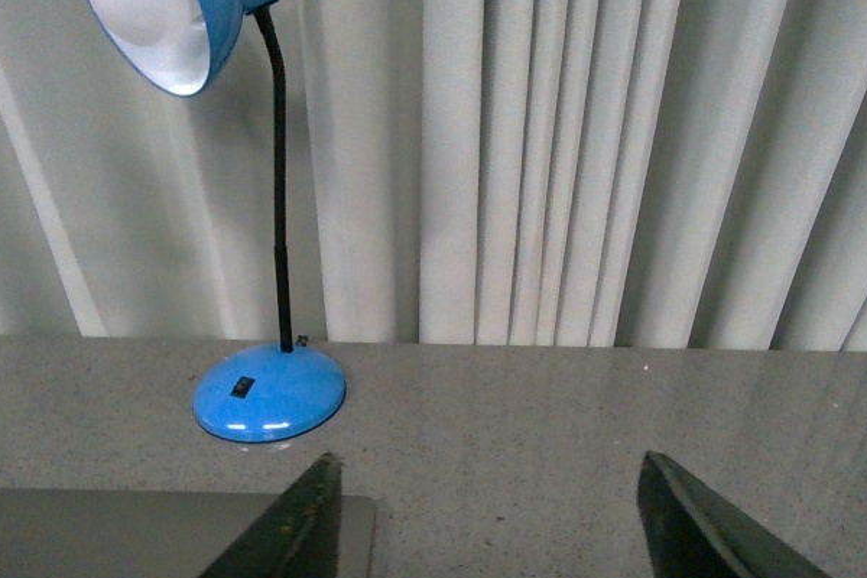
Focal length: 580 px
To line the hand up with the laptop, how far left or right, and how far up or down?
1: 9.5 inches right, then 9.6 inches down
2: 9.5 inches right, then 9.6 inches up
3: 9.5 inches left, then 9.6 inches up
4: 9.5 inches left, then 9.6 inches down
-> 4
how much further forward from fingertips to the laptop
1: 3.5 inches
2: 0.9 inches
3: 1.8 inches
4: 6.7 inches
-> 4
